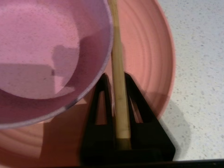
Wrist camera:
Need the closer of point (3,34) and point (187,157) to the camera.
Answer: point (3,34)
What is the depth value of the pink plate @ (152,58)? Answer in millimeters.
Answer: 161
So how far is the pink bowl @ (23,58) from point (187,157)? Answer in millimeters.
Answer: 193
What depth would a depth sensor at the camera report for point (190,89)? Answer in millimeters.
Answer: 189
What's the z-distance of the pink bowl @ (23,58) from the camera? Answer in millimeters.
Answer: 129
depth from camera for point (181,127)
Answer in millimeters.
Answer: 173
Taking 300 mm as the threshold, is point (15,12) beyond it from the camera? Write 1 for yes and 0 for no.
Answer: 0
Is point (182,147) further back in the scene than point (49,101)? Write 1 for yes and 0 for no.
Answer: 1
